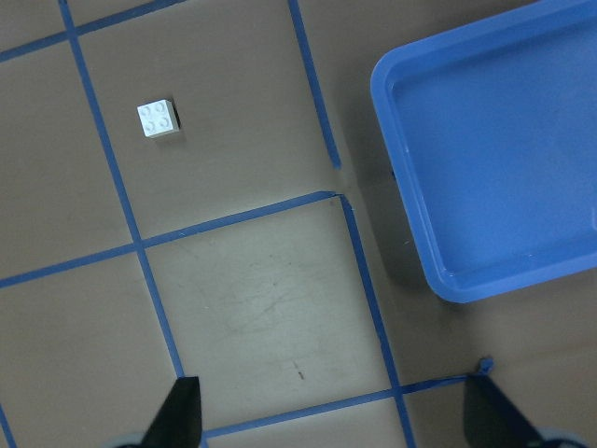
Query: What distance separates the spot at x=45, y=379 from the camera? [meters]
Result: ~0.524 meters
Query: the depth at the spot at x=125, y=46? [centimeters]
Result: ~46.7 centimeters
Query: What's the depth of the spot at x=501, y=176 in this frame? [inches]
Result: ~17.9 inches
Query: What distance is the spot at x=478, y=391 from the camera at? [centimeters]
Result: ~13.4 centimeters
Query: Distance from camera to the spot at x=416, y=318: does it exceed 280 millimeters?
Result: yes
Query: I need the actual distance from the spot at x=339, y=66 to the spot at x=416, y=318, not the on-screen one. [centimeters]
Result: ~28.6 centimeters
